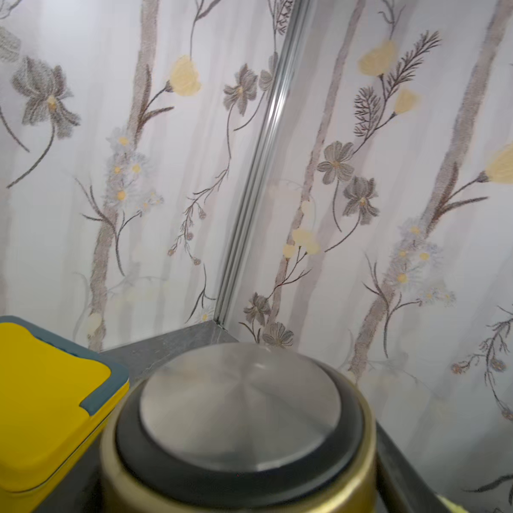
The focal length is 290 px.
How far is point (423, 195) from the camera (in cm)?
60.0
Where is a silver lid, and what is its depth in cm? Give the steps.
Pixel: (239, 405)
Edges: (140, 407), (340, 407)
Size in the image = 340 - 140 = 200 px
Actual size ~ 5.1 cm
Distance = focal length * actual size / size in the image = 290 * 5.1 / 200 = 7.4 cm
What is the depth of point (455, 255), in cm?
57.3
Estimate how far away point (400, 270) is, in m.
0.630
